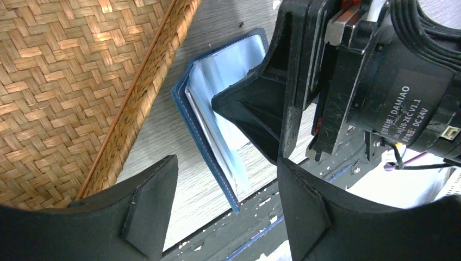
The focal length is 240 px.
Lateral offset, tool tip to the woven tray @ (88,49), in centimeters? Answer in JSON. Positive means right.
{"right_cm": -9}
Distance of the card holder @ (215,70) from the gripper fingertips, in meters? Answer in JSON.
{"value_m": 0.09}
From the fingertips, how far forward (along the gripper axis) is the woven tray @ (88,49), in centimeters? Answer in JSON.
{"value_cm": 6}
